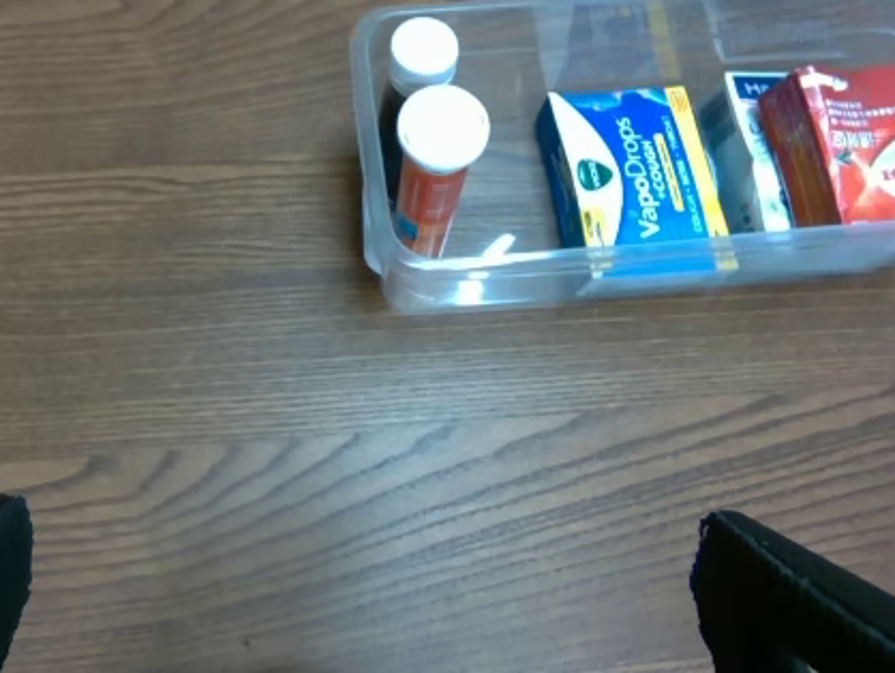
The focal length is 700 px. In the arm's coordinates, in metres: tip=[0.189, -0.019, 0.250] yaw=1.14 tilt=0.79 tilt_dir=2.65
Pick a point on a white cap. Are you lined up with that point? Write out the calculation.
White cap: pixel (440, 123)
Where the gripper would land if lowered vertically: (327, 532)
Offset right in the image ≈ 0.036 m
Offset up in the image ≈ 0.143 m
Image right, in the arm's axes = (cos(yaw), sin(yaw)) = (cos(1.14), sin(1.14)) = (0.418, 0.909)
Image up, in the arm's axes = (-sin(yaw), cos(yaw)) = (-0.909, 0.418)
Move = offset right × image right + offset up × image up = 0.036 × (0.418, 0.909) + 0.143 × (-0.909, 0.418) = (-0.115, 0.092) m
Goal = tip + move = (0.189, -0.019) + (-0.115, 0.092) = (0.074, 0.073) m
Length of the move = √((-0.115)² + 0.092²) = 0.147 m
Lined up (within 0.02 m)? 0.147 ≥ 0.02, so no
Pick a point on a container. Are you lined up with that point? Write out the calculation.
Container: pixel (654, 37)
Where the gripper would land if lowered vertically: (327, 532)
Offset right in the image ≈ 0.162 m
Offset up in the image ≈ 0.242 m
Image right, in the arm's axes = (cos(yaw), sin(yaw)) = (cos(1.14), sin(1.14)) = (0.418, 0.909)
Image up, in the arm's axes = (-sin(yaw), cos(yaw)) = (-0.909, 0.418)
Move = offset right × image right + offset up × image up = 0.162 × (0.418, 0.909) + 0.242 × (-0.909, 0.418) = (-0.152, 0.248) m
Goal = tip + move = (0.189, -0.019) + (-0.152, 0.248) = (0.037, 0.229) m
Length of the move = √((-0.152)² + 0.248²) = 0.291 m
Lined up (within 0.02 m)? 0.291 ≥ 0.02, so no
